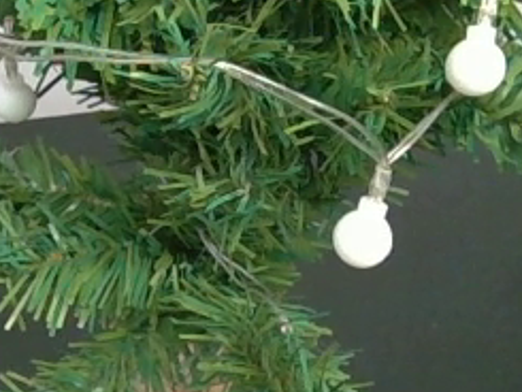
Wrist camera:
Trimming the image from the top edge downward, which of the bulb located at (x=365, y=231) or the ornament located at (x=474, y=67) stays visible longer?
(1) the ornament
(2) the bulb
(2) the bulb

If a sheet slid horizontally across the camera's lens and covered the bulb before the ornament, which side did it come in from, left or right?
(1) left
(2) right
(1) left

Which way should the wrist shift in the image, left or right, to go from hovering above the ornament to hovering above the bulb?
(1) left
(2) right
(1) left

